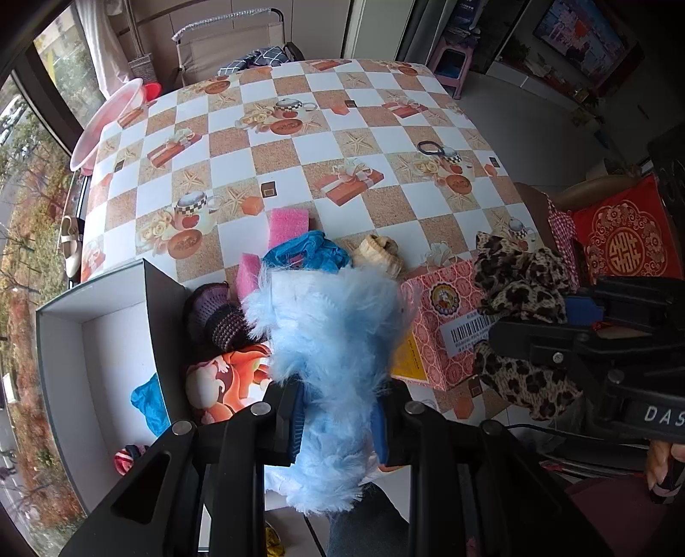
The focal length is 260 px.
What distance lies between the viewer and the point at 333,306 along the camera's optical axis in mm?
78

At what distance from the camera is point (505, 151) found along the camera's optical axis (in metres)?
1.216

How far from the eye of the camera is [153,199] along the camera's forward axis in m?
0.305

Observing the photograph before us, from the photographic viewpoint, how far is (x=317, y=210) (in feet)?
1.083

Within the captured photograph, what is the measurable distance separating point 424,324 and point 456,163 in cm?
37.1

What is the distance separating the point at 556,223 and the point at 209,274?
84.0cm

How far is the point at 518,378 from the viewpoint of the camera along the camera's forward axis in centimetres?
9.5

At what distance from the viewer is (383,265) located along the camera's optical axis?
0.266 meters

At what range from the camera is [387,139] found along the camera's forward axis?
37.7cm

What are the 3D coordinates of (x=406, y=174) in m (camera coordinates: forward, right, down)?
(0.364, 0.108, -0.180)

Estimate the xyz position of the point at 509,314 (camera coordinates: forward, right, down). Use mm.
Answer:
(104, 82, 11)

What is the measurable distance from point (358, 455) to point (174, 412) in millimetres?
164

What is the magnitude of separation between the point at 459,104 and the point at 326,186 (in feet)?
5.444

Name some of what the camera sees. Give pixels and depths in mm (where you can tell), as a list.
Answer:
- beige knit roll [379,253]: 265 mm
- pink basin [107,120]
- pink sponge [287,225]: 297 mm
- pink printed carton [441,317]: 156 mm
- red cushion [625,236]
- open white box [64,343]

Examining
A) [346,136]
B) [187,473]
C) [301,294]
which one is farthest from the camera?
[346,136]

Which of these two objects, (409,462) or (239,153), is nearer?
(409,462)

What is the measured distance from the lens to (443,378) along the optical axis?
0.489 feet

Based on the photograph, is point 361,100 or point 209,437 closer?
point 209,437
